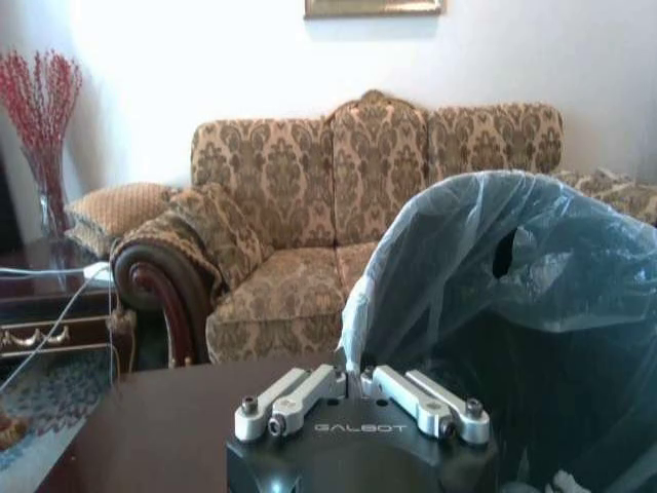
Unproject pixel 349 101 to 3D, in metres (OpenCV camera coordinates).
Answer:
(0.103, -0.660, 1.978)

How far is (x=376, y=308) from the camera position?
25.9 cm

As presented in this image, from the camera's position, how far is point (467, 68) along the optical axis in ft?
6.735

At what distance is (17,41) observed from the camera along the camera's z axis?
6.092ft

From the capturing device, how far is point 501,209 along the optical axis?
0.889ft

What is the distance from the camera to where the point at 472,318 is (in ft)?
0.972

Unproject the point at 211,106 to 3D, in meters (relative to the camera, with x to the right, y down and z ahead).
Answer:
(-0.719, -0.644, 1.994)

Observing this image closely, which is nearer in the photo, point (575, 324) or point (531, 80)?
point (575, 324)

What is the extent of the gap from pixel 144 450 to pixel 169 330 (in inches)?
26.89

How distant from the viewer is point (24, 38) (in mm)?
1856

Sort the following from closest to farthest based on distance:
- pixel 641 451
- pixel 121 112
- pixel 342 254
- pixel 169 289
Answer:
pixel 641 451 < pixel 169 289 < pixel 342 254 < pixel 121 112

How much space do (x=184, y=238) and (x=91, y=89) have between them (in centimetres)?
122.2

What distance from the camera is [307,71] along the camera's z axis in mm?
1998

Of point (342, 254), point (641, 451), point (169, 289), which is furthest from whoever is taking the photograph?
point (342, 254)

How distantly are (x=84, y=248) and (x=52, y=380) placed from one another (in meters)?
0.544

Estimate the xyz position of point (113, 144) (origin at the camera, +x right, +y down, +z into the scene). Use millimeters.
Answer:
(-1313, -475, 1994)

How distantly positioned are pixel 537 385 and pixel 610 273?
0.092m

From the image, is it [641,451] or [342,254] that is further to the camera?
[342,254]

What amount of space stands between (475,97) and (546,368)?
209.7 centimetres

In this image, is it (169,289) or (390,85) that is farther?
(390,85)

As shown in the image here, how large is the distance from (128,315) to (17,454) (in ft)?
2.212

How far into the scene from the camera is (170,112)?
78.11 inches

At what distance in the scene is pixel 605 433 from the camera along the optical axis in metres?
0.261
